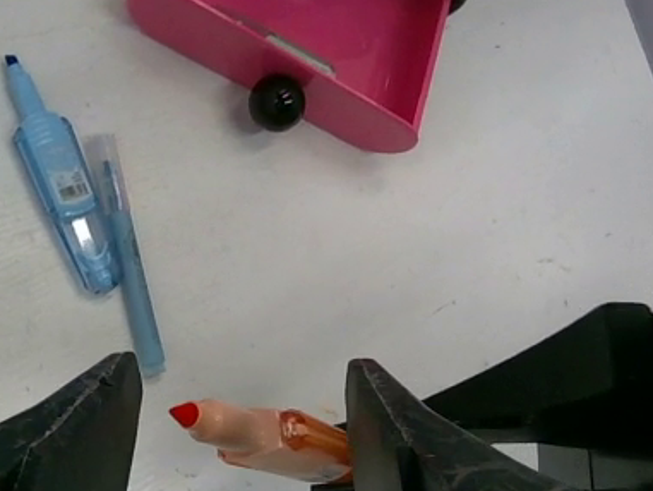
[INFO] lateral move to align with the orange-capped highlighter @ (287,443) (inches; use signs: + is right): +0.4
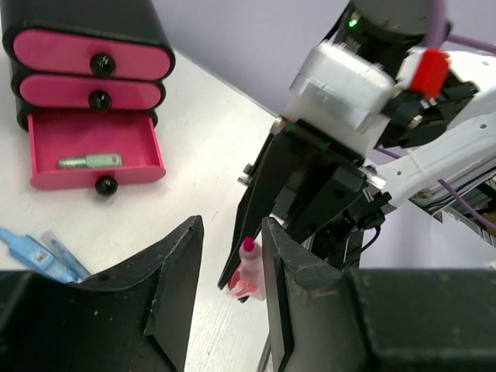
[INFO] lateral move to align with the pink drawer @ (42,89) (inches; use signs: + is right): -9.9
